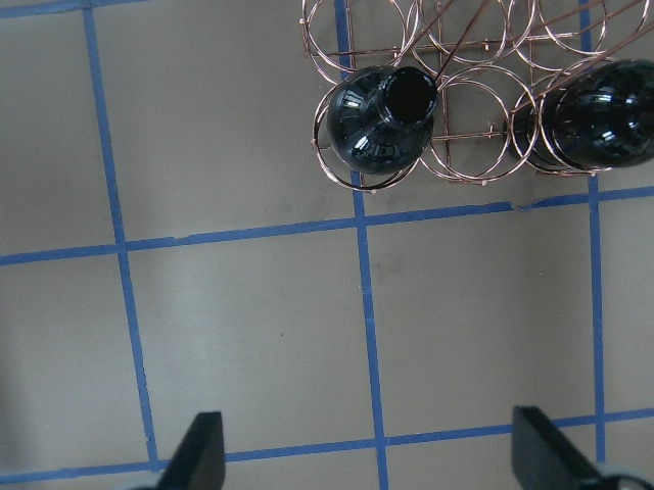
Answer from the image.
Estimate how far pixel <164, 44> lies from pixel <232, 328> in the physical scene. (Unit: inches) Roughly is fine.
It comes to 11 in.

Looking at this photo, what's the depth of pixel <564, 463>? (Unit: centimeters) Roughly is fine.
Somewhere near 11 cm.

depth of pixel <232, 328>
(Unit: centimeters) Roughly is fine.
It's about 49 cm away.

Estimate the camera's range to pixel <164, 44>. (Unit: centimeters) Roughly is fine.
Approximately 45 cm.

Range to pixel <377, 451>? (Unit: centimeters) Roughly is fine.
I'd estimate 51 cm.

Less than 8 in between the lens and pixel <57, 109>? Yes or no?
No.

